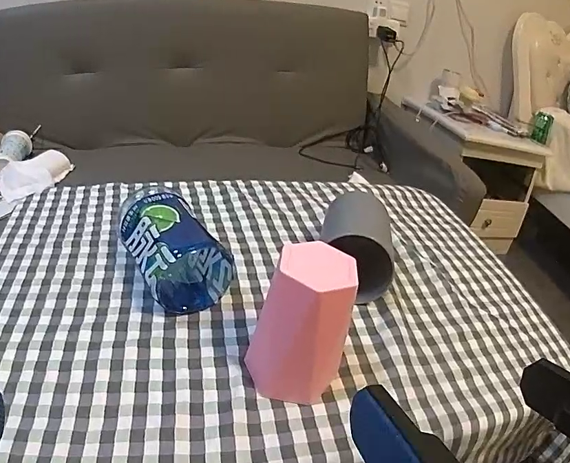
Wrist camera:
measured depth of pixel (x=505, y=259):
1548 millimetres
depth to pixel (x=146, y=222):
328 millimetres
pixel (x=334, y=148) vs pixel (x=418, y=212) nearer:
pixel (x=418, y=212)
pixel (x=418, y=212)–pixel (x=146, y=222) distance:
380 millimetres
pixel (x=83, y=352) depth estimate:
273 millimetres
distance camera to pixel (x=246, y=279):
383 millimetres
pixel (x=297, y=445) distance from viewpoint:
244 millimetres
